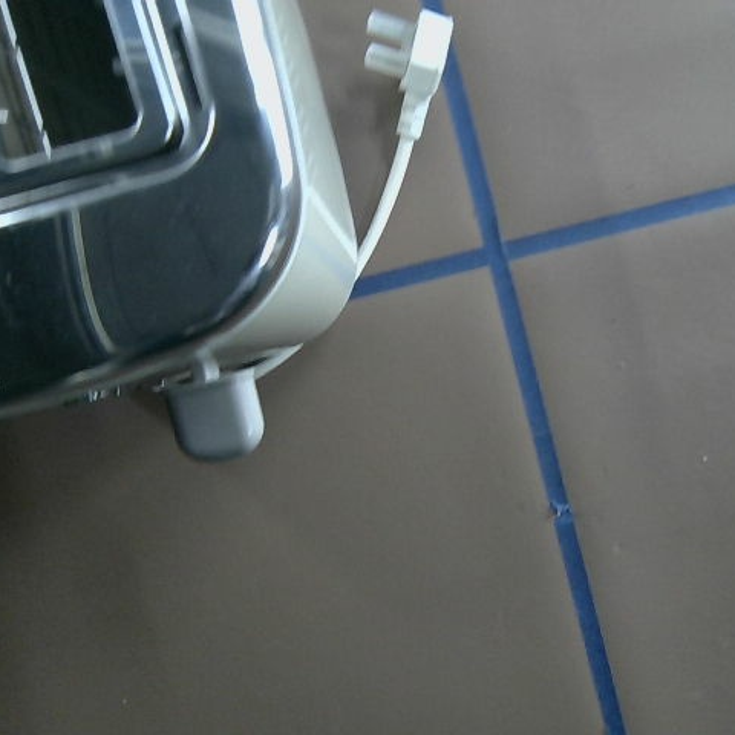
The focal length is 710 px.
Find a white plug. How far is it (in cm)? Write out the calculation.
Position in the image: (415, 57)
Opposite edges: (366, 66), (440, 78)
Span in pixels = √((440 − 366)² + (78 − 66)²) = 75 px
True span ≈ 3.5 cm
Depth = focal length × true span ÷ span in pixels = 710 × 3.5 ÷ 75 = 33.1 cm
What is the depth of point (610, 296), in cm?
35.2
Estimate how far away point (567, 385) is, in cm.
35.4
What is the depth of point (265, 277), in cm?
17.4
